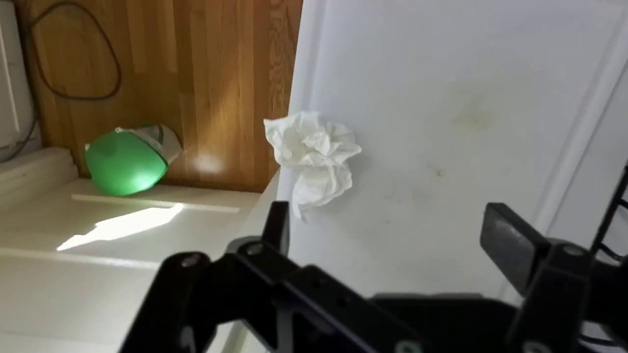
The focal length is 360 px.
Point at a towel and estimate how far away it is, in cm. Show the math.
Location: (316, 152)
Edges: (301, 111), (334, 198)
Size in the image = √((334 - 301)² + (198 - 111)²) = 93 px
True size ≈ 9.7 cm
Distance = focal length · true size / size in the image = 360 · 9.7 / 93 = 37.5 cm
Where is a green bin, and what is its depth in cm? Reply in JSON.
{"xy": [125, 164], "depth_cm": 125.0}
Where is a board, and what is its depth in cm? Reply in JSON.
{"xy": [417, 147], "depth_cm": 35.7}
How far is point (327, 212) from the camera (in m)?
0.395
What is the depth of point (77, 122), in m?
1.503
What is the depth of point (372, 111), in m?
0.349
